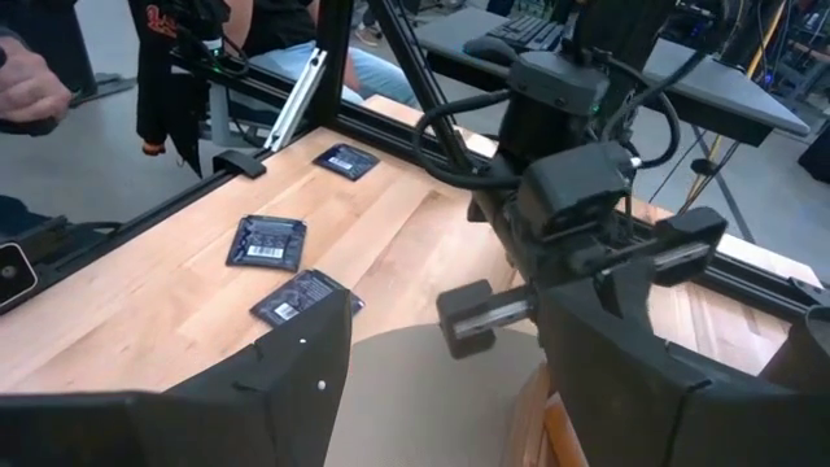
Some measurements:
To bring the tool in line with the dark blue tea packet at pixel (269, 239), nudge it left.
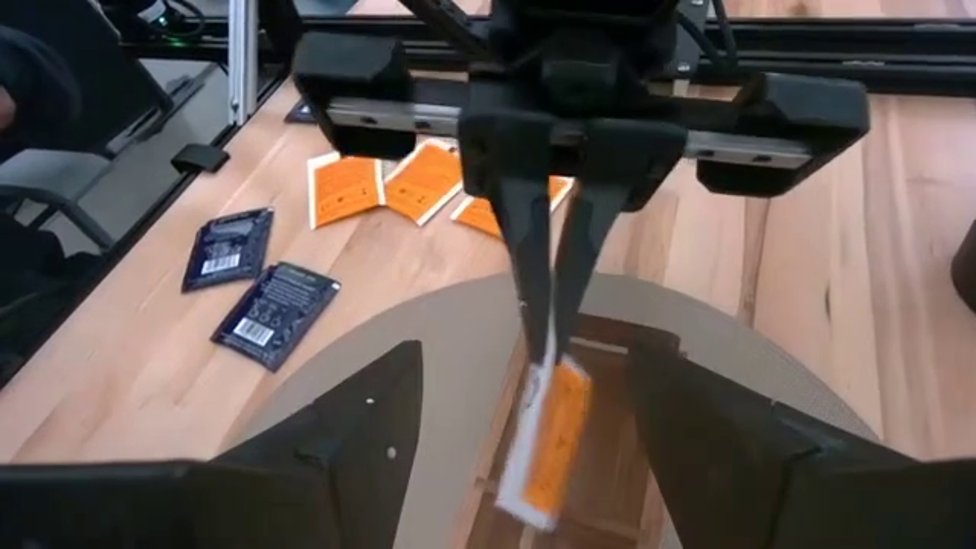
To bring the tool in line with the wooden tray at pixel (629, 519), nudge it right.
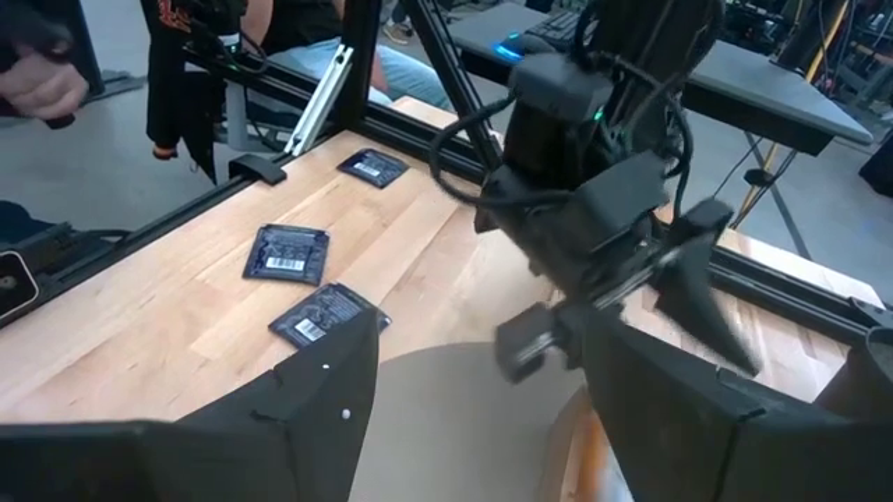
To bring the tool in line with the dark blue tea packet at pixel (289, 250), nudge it left.
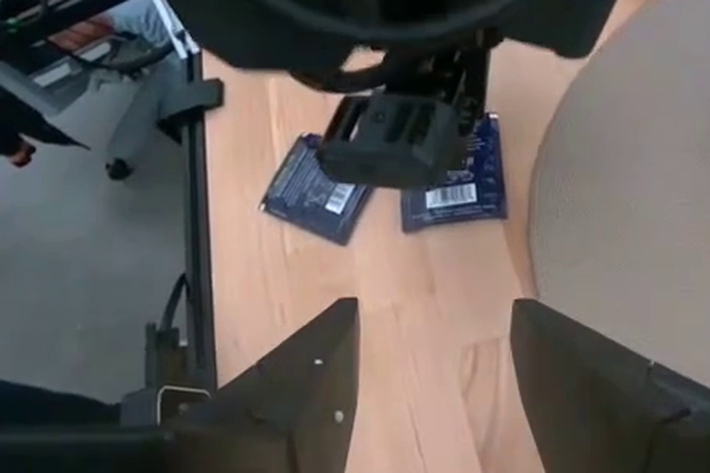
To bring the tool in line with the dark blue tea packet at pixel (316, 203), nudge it left.
